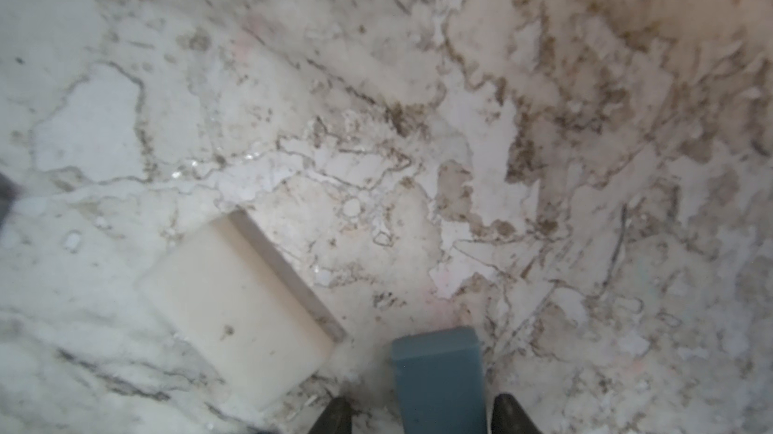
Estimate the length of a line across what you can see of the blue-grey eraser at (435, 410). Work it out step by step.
Actual size ≈ 2.4 cm
Opposite edges: (401, 416), (485, 402)
Size in the image = √((485 − 401)² + (416 − 402)²) = 85 px
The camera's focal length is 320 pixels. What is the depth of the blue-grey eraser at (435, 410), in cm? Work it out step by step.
Depth = focal length × actual size / size in the image = 320 × 2.4 / 85 = 9.0 cm
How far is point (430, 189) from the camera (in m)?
0.085
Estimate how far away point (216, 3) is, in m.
0.072
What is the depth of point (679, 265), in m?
0.097
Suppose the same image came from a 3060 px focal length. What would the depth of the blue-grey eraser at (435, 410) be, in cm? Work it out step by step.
Depth = focal length × actual size / size in the image = 3060 × 2.4 / 85 = 86.4 cm
